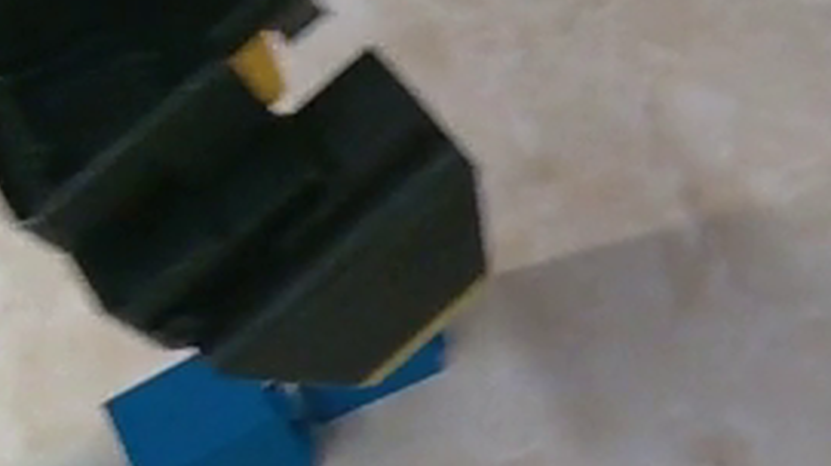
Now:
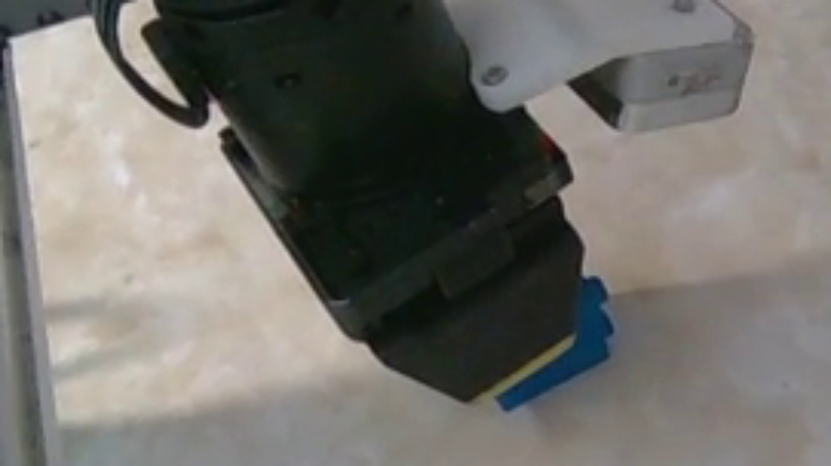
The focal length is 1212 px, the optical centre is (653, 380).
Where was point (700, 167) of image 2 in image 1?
hidden
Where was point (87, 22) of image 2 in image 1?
out of view
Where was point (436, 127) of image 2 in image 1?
moved
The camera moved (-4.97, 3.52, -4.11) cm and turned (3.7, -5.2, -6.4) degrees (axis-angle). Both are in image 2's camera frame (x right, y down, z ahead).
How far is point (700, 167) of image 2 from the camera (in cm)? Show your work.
In image 1: hidden, so can't triangulate
Depth by eye ≈ 44.3 cm
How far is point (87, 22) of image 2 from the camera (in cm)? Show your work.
In image 1: out of view, so can't triangulate
Depth by eye ≈ 53.7 cm
